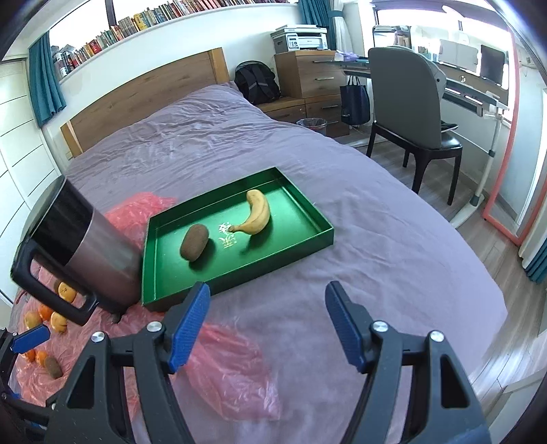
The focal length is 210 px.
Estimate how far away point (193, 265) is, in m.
0.33
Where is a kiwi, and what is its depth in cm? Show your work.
Pixel: (194, 243)
Edge pixels: (185, 260), (203, 224)
Apparent size = √((203 - 185)² + (260 - 224)²) = 40 px
Actual size ≈ 6.7 cm
Distance from the camera = focal length × actual size / apparent size = 210 × 6.7 / 40 = 35.2 cm
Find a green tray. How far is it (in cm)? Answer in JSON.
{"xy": [301, 254], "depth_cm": 29.2}
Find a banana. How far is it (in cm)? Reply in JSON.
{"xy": [255, 212], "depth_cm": 34.9}
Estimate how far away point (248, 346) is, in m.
0.21
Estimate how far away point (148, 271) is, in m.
0.31
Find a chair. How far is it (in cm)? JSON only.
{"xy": [407, 106], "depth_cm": 65.3}
